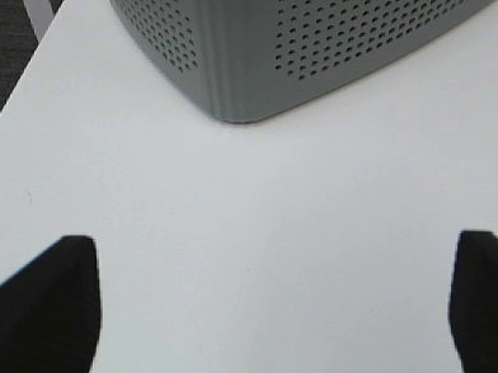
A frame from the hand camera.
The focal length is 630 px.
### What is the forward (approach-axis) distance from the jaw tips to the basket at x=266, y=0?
about 11.1 inches

